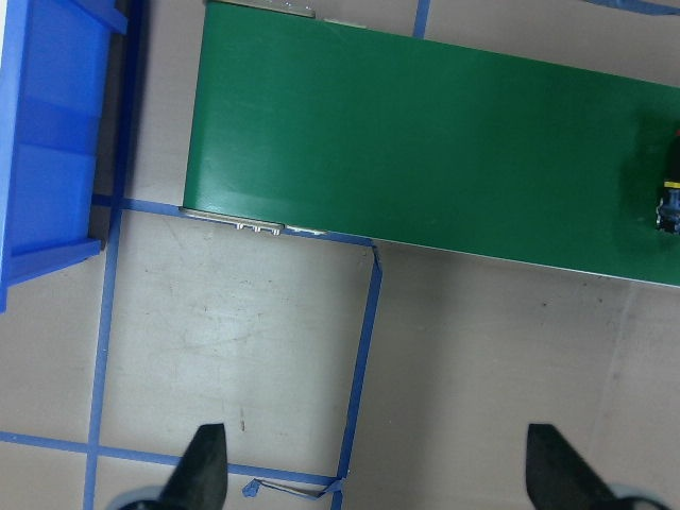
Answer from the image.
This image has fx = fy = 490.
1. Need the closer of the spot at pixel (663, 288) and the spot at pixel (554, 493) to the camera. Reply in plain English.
the spot at pixel (554, 493)
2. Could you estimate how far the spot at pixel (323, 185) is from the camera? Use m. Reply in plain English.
Somewhere near 0.373 m.
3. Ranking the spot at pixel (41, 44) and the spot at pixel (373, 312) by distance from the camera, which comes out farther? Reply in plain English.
It's the spot at pixel (373, 312).
